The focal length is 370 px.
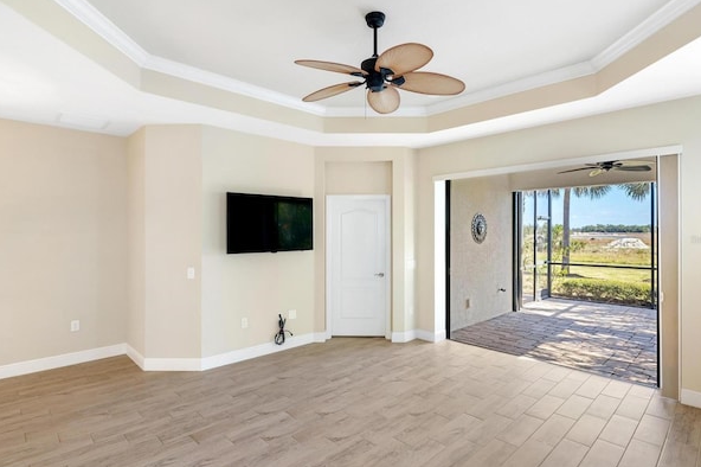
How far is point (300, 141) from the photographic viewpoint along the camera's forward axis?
510 cm

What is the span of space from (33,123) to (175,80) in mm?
2078

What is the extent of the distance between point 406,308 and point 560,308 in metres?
4.16

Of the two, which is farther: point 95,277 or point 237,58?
point 95,277

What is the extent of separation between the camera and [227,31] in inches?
116

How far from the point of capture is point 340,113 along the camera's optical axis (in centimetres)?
475

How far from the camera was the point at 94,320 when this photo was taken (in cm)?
466

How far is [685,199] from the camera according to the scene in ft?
11.0

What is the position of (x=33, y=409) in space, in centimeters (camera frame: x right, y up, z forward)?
(-283, -157, 334)

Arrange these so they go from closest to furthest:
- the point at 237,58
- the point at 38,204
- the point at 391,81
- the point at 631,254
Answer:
the point at 391,81 < the point at 237,58 < the point at 38,204 < the point at 631,254

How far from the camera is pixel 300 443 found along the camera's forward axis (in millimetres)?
2768

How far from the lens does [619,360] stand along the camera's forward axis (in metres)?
4.48

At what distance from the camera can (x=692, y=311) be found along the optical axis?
331 centimetres

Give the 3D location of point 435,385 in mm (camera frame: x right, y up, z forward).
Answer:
(868, -1559, 3795)

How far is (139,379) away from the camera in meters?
3.99

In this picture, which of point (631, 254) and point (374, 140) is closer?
point (374, 140)

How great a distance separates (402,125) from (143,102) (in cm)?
286

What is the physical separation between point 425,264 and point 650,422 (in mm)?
3002

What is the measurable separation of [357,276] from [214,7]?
3759 millimetres

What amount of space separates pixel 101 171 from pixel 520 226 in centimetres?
733

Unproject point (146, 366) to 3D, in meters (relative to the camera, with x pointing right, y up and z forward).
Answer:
(-2.32, -1.52, 4.25)

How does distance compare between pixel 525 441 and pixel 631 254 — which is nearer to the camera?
pixel 525 441

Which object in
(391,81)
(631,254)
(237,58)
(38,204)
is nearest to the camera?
(391,81)
